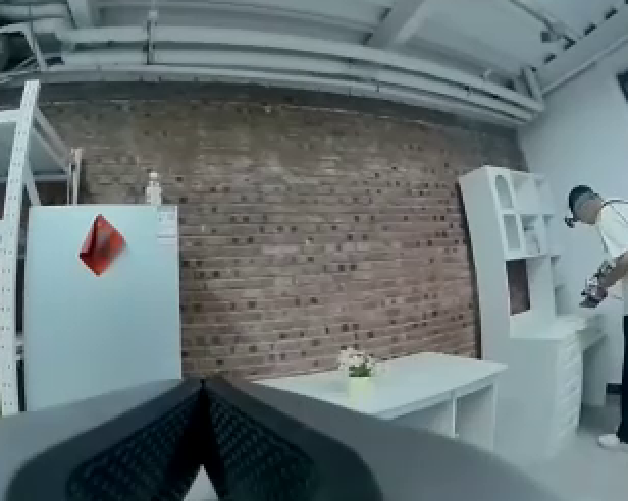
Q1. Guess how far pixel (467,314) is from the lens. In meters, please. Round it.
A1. Approx. 2.28 meters.

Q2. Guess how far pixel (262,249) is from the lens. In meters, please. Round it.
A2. Approx. 1.68 meters.

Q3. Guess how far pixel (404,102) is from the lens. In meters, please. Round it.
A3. Approx. 2.36 meters.

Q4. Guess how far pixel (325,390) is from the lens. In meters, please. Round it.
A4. Approx. 1.41 meters.

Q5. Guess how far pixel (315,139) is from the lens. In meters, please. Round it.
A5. Approx. 1.94 meters.

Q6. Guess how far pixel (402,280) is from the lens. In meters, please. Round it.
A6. Approx. 2.06 meters.

